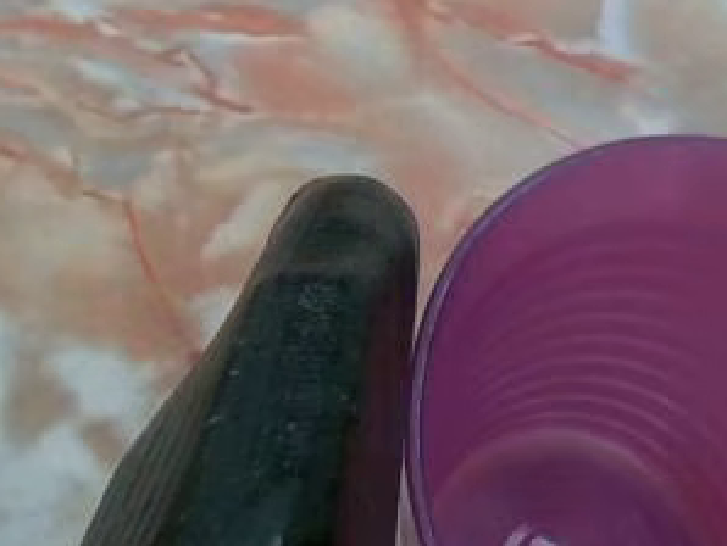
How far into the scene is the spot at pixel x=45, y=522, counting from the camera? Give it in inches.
Around 7.2in.
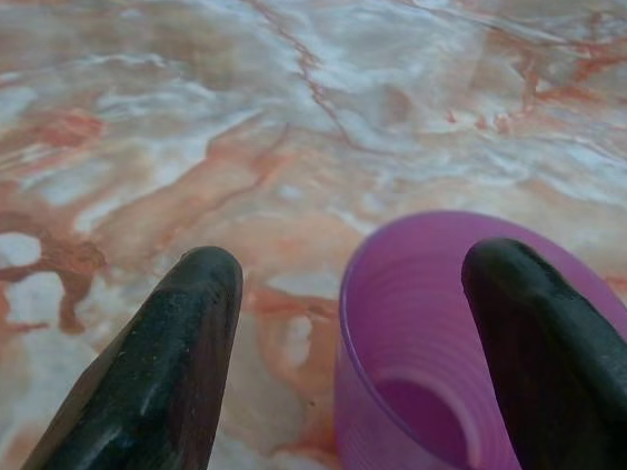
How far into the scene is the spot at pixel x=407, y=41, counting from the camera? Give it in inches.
Around 17.3in.
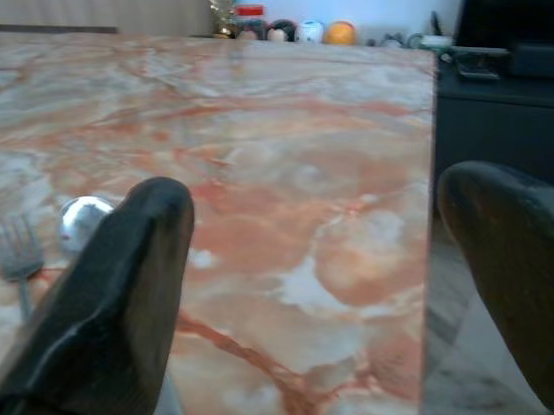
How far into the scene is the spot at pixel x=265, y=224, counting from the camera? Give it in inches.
Around 11.2in.
